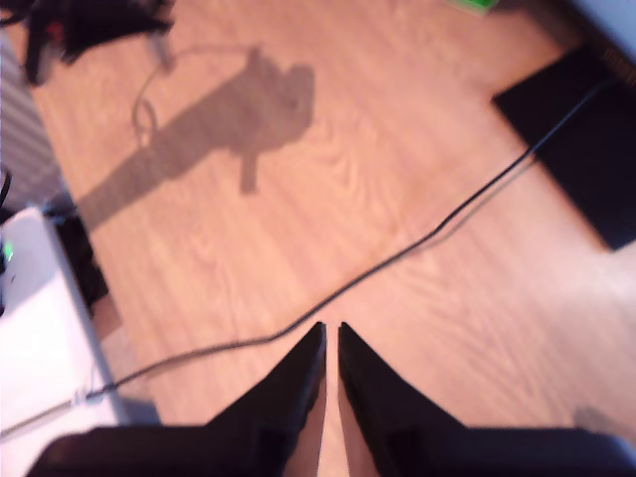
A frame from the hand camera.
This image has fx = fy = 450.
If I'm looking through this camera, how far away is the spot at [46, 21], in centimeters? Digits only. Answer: 31.2
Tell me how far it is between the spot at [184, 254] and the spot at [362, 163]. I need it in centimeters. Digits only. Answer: 21.5
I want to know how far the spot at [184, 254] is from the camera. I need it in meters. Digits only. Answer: 0.490
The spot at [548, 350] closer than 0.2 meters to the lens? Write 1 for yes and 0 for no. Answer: 0
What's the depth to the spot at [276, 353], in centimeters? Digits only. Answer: 42.7
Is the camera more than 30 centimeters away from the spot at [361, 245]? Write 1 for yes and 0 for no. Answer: 1
